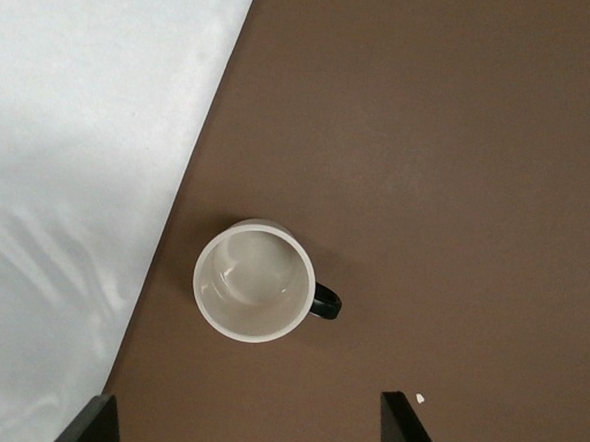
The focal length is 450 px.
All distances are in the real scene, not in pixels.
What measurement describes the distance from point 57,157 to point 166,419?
280mm

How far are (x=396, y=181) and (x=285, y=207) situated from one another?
0.11 meters

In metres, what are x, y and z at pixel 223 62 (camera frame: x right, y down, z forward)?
(-0.065, -0.144, 0.410)

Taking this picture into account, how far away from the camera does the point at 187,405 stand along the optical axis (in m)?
0.44

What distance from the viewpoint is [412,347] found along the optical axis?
0.45m

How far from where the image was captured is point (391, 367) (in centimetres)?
44.9

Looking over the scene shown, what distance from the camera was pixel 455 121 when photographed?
42.7cm

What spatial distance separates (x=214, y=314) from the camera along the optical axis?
360 millimetres

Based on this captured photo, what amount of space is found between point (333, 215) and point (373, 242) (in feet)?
0.16

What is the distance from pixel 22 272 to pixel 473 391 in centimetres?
46.5

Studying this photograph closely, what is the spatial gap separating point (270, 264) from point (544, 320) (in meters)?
0.28

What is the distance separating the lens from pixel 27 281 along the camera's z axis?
42.0 centimetres

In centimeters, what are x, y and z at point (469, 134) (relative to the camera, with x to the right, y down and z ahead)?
(16.4, -8.1, 42.9)

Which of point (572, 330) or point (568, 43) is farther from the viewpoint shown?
point (572, 330)

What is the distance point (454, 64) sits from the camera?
422 mm

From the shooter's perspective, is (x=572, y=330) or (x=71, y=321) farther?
(x=572, y=330)

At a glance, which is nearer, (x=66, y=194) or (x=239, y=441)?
(x=66, y=194)

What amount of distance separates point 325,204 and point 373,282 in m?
0.09

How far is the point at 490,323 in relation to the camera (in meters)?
0.45

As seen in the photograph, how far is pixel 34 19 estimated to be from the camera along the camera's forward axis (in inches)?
15.68

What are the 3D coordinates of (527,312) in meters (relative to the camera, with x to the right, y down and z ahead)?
(0.232, 0.092, 0.449)
